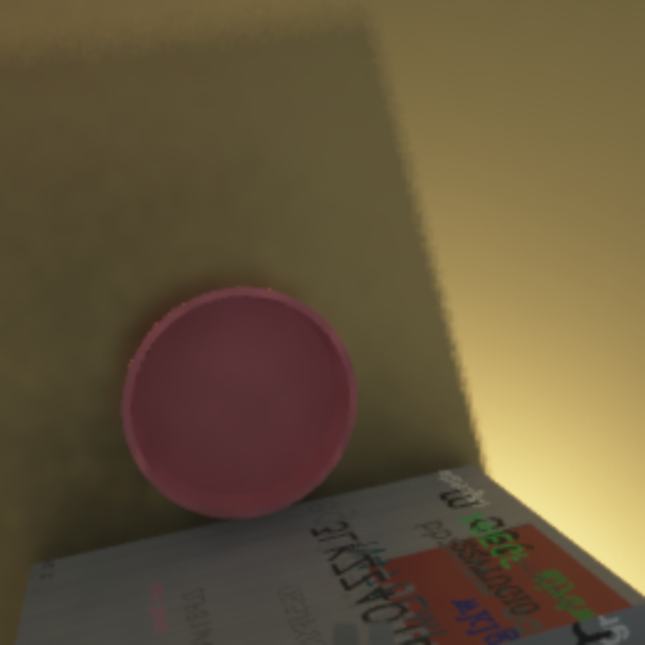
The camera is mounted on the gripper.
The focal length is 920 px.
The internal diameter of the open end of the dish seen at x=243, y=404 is 5.9 centimetres.
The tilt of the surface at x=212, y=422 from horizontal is 0 degrees.
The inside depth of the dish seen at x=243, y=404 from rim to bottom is 1.0 centimetres.
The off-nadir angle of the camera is 15 degrees.
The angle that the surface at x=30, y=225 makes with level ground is 0 degrees.
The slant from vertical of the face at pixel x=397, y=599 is 0 degrees.
